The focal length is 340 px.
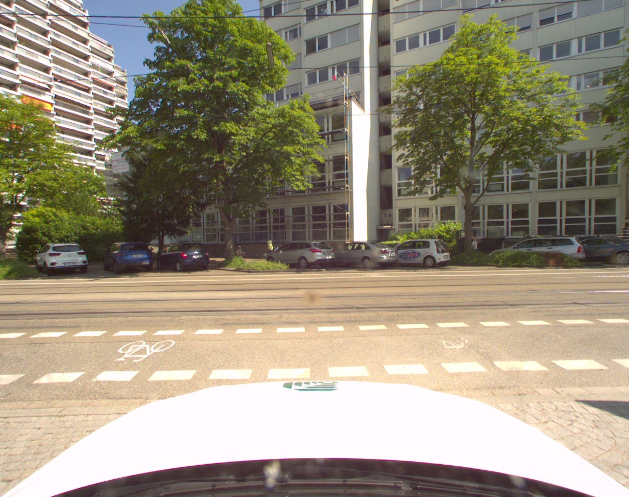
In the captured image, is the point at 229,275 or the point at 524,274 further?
the point at 229,275

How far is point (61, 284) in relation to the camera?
1299 cm

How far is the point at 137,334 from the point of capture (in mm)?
5691

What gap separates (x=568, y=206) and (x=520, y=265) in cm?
1738

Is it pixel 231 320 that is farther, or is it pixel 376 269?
pixel 376 269

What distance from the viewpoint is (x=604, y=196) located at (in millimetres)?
26167

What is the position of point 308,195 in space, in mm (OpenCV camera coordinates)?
(-526, -4199, 27048)

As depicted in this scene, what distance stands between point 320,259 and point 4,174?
671 inches

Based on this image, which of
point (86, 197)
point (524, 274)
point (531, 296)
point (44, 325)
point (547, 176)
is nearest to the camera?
point (44, 325)

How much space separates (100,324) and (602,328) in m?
8.85

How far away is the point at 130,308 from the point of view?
774 cm

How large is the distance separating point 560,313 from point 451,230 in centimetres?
1874

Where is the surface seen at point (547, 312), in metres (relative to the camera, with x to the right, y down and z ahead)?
(4.51, 1.24, 6.68)

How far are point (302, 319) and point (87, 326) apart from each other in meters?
4.11

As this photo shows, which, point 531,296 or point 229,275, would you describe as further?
point 229,275

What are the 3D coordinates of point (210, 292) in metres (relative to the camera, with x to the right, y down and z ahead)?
(-3.13, 1.29, 9.94)

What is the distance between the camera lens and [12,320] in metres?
6.71

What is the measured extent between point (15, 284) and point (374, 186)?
83.9 feet

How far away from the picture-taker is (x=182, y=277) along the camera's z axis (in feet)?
49.3

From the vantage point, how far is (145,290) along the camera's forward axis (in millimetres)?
10675

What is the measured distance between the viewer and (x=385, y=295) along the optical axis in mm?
8777

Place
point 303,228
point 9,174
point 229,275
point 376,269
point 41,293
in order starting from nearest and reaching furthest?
point 41,293
point 229,275
point 376,269
point 9,174
point 303,228

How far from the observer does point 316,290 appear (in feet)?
32.5
